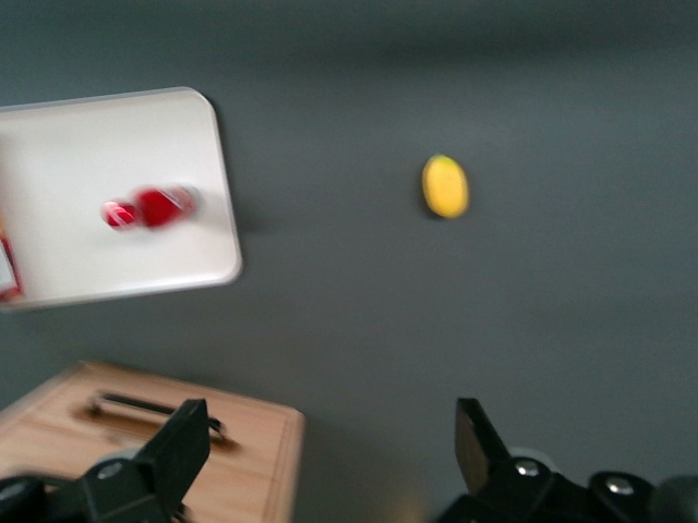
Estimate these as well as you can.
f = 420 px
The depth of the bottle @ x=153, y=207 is 490 millimetres.
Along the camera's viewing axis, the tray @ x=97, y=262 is 598 millimetres out.
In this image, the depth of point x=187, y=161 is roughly 579 millimetres.
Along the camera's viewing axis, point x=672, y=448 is 715 millimetres out.
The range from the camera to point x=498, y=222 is 622 millimetres.
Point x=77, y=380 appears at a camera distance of 557 millimetres.
